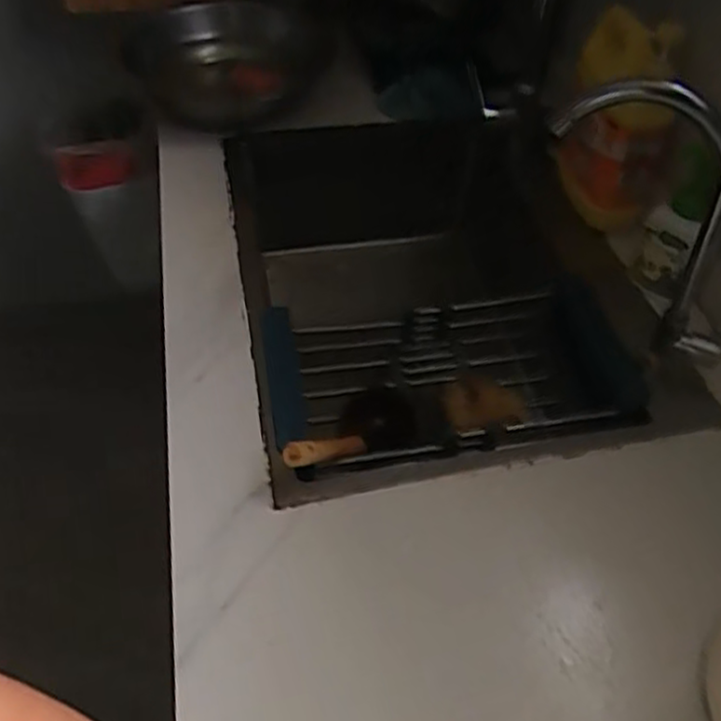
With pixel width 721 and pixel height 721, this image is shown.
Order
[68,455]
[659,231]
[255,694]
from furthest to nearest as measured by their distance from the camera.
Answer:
[68,455], [659,231], [255,694]

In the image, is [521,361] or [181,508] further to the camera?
[521,361]

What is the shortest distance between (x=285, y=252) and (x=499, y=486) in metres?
0.60

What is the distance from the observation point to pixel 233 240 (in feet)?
2.72

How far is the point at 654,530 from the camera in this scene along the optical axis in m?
0.62

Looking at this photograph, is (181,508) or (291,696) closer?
(291,696)

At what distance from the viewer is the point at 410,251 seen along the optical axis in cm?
113.6

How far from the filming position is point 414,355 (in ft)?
2.77

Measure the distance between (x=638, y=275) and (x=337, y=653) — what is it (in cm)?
53.4

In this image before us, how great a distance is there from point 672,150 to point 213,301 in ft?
1.72

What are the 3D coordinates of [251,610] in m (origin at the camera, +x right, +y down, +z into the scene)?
(-0.085, 0.194, 0.565)

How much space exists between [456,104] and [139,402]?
1187 millimetres

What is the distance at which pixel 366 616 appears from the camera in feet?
1.86

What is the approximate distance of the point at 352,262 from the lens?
1139 millimetres

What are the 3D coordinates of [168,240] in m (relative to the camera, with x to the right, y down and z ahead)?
(-0.225, -0.140, 0.860)

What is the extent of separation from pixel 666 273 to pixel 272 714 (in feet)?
1.99

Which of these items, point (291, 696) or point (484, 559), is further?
point (484, 559)

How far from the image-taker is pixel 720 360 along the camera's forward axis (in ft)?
2.26

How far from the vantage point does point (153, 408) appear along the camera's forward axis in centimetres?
188.5

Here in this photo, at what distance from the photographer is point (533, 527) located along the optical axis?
0.61 metres

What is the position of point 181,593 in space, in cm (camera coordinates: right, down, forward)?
(-14.0, 18.2, 57.1)

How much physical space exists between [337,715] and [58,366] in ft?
5.06

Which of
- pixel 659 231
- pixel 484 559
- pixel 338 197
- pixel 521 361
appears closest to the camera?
pixel 484 559
